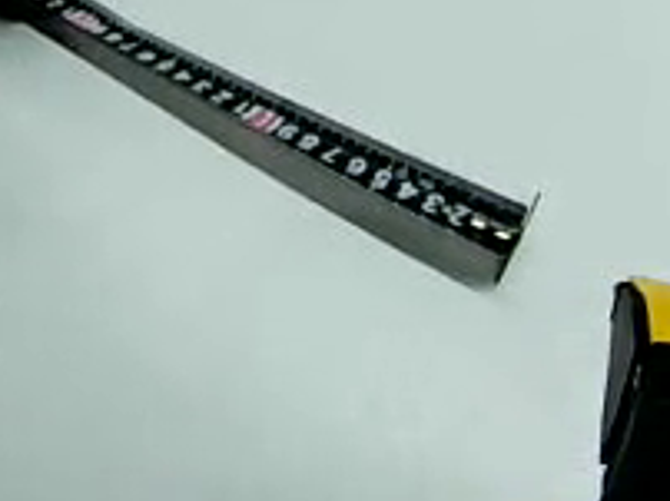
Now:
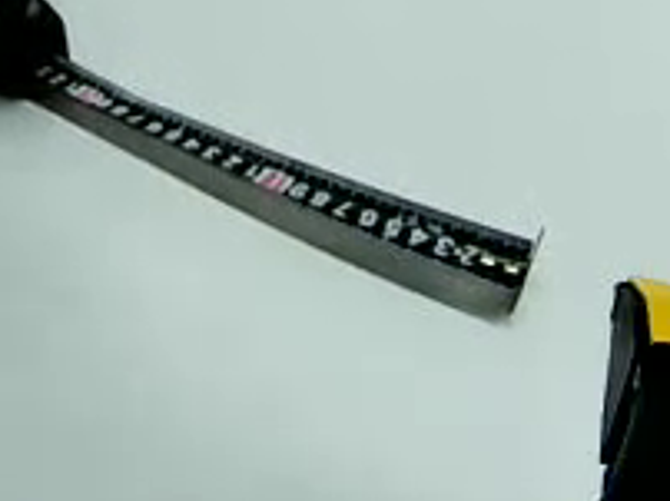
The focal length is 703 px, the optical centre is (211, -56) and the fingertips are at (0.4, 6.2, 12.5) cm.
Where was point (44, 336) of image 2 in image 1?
[16, 264]
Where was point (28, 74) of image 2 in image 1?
out of view
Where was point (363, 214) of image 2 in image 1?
[351, 161]
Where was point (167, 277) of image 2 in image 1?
[146, 211]
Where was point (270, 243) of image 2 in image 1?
[257, 186]
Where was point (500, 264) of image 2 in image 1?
[490, 227]
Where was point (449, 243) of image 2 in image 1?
[439, 201]
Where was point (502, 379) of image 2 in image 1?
[483, 350]
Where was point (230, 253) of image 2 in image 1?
[218, 195]
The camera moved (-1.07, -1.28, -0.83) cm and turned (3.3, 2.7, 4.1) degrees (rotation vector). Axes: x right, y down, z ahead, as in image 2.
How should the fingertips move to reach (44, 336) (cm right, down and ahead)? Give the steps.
Same point in image 1: (16, 264)
Lens distortion: too large to triangulate
Estimated depth ≈ 21.8 cm
Right of the camera ≈ -5.9 cm
Down from the camera ≈ 14.0 cm
From the fingertips = (right, down, depth) - fingertips = (-5.9, 14.0, 21.8) - (0.4, 6.2, 12.5) = (-6.3, 7.8, 9.3) cm
Between the fingers? no
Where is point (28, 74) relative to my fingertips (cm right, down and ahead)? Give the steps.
Same point in image 1: out of view, so can't triangulate
Estimated depth ≈ 31.9 cm
Right of the camera ≈ -8.6 cm
Down from the camera ≈ 6.1 cm
From the fingertips = (right, down, depth) - fingertips = (-8.6, 6.1, 31.9) - (0.4, 6.2, 12.5) = (-9.0, -0.1, 19.4) cm
Between the fingers? no
